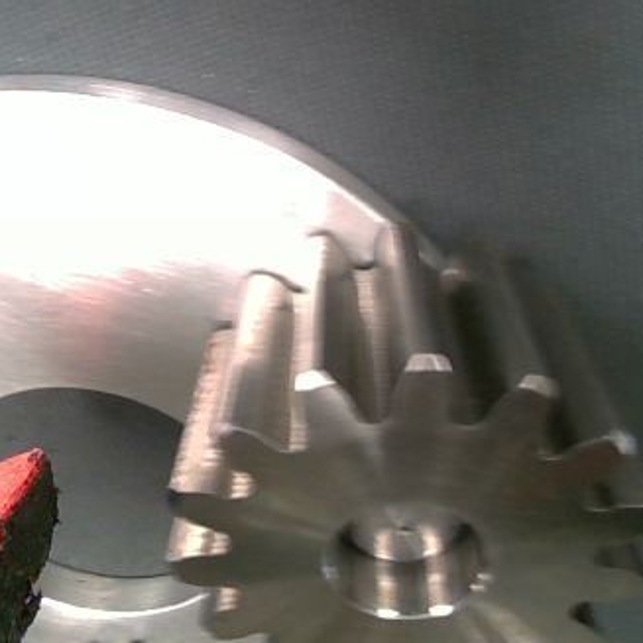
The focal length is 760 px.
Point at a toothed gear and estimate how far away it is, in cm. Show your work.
Pixel: (400, 518)
Edges: (194, 412), (633, 536)
Size in the image = sqrt((633 - 194)^2 + (536 - 412)^2) = 456 px
Actual size: about 4.4 cm
Depth = focal length * actual size / size in the image = 760 * 4.4 / 456 = 7.3 cm
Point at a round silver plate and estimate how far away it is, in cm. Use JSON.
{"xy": [10, 236], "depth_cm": 9.3}
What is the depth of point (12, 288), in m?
0.096
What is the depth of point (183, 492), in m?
0.070
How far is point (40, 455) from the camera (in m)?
0.100
